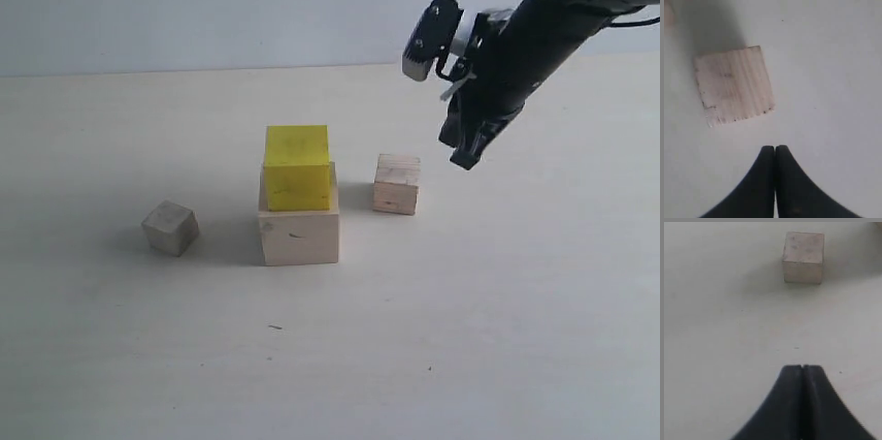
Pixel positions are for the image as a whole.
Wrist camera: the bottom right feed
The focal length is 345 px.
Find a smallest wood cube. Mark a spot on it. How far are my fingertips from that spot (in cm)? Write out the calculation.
Where the fingertips would meet: at (806, 391), depth ≈ 12.0 cm
Smallest wood cube: at (805, 256), depth ≈ 34.3 cm
Ahead = object depth − fingertip depth = 34.3 − 12.0 = 22.3 cm
Right of the fingertips ≈ 0.1 cm
Down from the fingertips ≈ -7.4 cm
Straight-line distance = √(ahead² + right² + down²) = √(22.3² + 0.1² + (-7.4)²) = 23.5 cm
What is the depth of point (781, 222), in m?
0.42
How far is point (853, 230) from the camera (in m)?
0.41
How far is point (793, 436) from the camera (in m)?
0.08
